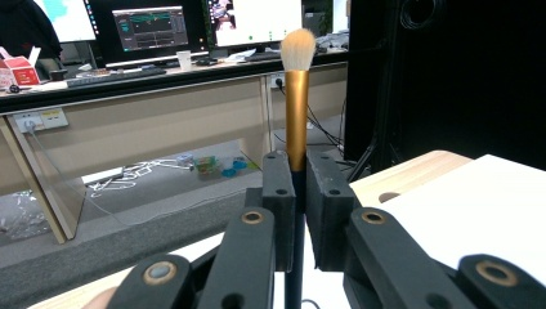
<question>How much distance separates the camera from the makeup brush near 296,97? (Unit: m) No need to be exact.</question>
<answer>0.1 m</answer>
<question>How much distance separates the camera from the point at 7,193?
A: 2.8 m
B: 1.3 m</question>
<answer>B</answer>
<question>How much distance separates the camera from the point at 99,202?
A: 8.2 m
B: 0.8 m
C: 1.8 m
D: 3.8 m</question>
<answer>C</answer>
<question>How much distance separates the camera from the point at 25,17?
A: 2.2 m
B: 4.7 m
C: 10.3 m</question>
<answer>A</answer>
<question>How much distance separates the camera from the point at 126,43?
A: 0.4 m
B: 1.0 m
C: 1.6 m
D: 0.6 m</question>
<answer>C</answer>
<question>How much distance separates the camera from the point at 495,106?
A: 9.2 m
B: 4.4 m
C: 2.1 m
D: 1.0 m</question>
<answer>D</answer>
